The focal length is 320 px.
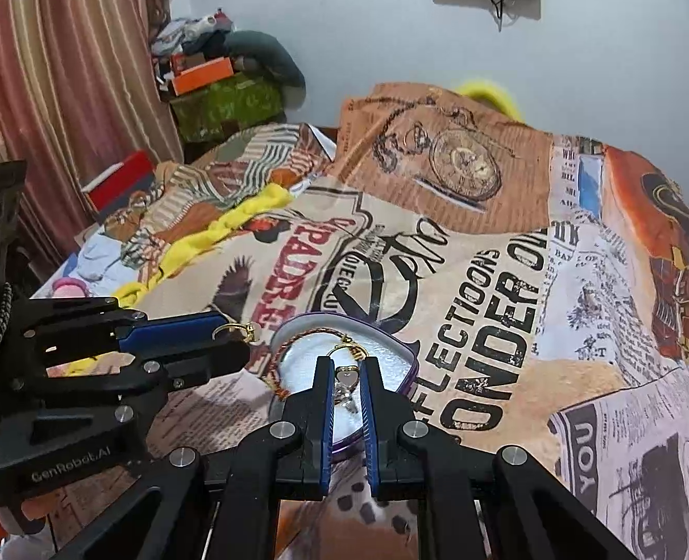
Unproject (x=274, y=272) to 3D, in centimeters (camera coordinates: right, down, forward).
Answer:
(-6.5, -0.7, 29.4)

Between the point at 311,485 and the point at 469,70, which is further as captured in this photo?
the point at 469,70

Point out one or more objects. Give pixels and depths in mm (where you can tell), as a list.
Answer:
- tray [399,348]: 201 mm
- ring [235,333]
- curtain [40,76]

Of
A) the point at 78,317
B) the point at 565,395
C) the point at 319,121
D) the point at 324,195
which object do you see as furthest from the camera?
the point at 319,121

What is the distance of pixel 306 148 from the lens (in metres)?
0.891

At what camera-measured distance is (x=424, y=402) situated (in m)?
0.203

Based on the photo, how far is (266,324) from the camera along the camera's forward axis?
0.268 meters

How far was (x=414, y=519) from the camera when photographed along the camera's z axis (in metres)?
0.122

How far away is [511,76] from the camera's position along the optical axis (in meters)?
0.920

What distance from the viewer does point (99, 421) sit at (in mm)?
73

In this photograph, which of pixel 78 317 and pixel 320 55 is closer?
pixel 78 317

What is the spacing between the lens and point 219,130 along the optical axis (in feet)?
4.309

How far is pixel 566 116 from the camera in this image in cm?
89.5

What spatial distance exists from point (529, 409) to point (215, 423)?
0.707 ft

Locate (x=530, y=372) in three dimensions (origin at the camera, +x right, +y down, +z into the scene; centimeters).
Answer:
(13.3, 6.5, 19.4)

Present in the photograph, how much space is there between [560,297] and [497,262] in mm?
68

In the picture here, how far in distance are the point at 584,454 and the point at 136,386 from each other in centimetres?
22.8

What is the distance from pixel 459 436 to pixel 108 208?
1.186 metres
